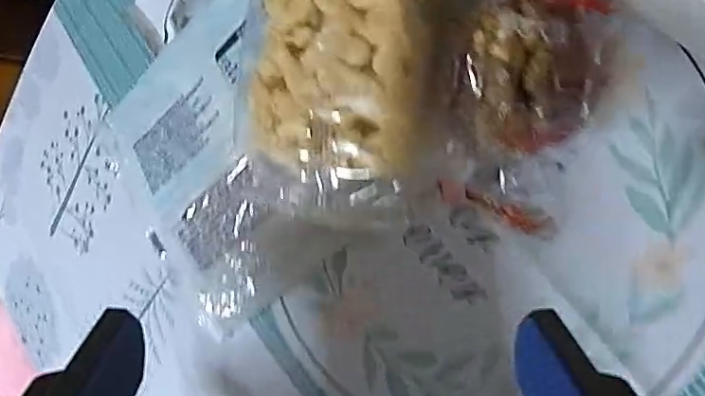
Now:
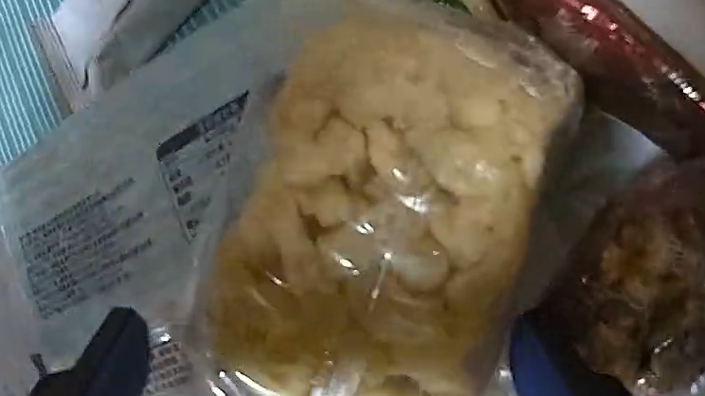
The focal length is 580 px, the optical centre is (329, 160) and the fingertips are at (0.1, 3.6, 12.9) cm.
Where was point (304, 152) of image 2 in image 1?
[283, 14]
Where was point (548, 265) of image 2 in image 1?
[455, 50]
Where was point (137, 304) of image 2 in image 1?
[215, 152]
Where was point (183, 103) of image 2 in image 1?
[226, 23]
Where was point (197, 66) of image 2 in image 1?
out of view
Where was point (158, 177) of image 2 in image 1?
[218, 71]
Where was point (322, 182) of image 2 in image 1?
[294, 26]
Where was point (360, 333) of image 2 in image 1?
[330, 102]
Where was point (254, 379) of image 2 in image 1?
[278, 152]
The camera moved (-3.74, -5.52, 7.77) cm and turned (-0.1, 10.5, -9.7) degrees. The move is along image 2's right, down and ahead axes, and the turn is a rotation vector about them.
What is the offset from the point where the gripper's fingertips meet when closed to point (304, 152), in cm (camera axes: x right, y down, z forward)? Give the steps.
Match in image 1: (283, 14)
Lens distortion: small
Corrected for the turn = (283, 14) rotated by (0.1, -10.5, 9.7) degrees = (200, -6)
Shift in y = -6 - 152 = -158 px
Pixels from centre = -6 - 160 = -166 px
Depth = (focal length * move down - pixels from centre * move ahead) / shift = (580 * (-5.52) - (-166) * 7.77) / (-158) = (-3201.6 - (-1289.82)) / (-158) = -1911.78 / (-158) = 12.1 cm
Right of the camera = (x - centre x) * depth / focal length = (304 - 329) * 12.1 / 580 = -0.5 cm
Down from the camera = (y - centre y) * depth / focal length = (152 - 160) * 12.1 / 580 = -0.2 cm
Offset = (right, down, depth) - fingertips = (-0.5, -0.2, 12.1) - (0.1, 3.6, 12.9) = (-0.6, -3.8, -0.8) cm
Is that point where the fingertips would close? no
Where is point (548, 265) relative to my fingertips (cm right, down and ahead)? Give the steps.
Match in image 1: (455, 50)
Lens distortion: noticeable, but triangulation still works here
Corrected for the turn = (455, 50) rotated by (0.1, -10.5, 9.7) degrees = (364, 65)
Shift in y = 65 - 265 = -200 px
Pixels from centre = 65 - 160 = -95 px
Depth = (focal length * move down - pixels from centre * move ahead) / shift = (580 * (-5.52) - (-95) * 7.77) / (-200) = (-3201.6 - (-738.15)) / (-200) = -2463.45 / (-200) = 12.3 cm
Right of the camera ~ 4.9 cm
Down from the camera ~ 2.4 cm
Offset = (right, down, depth) - fingertips = (4.9, 2.4, 12.3) - (0.1, 3.6, 12.9) = (4.8, -1.2, -0.6) cm
Is that point where the fingertips would close? maybe
